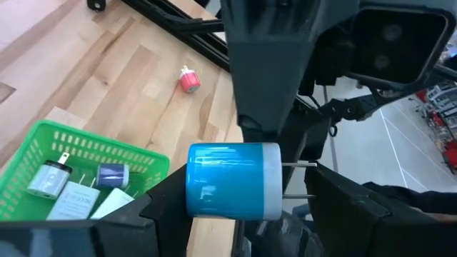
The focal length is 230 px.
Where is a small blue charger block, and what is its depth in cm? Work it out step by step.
Location: (233, 175)
Opposite edges: (186, 181), (281, 181)
Apparent span = 281 − 186 = 95 px
Real span ≈ 3.3 cm
Depth = focal length × real span / apparent span = 230 × 3.3 / 95 = 8.0 cm
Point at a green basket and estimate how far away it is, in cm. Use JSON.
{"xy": [53, 138], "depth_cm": 26.4}
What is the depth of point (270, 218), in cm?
8.0
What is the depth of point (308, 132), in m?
0.14
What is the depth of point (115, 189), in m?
0.28
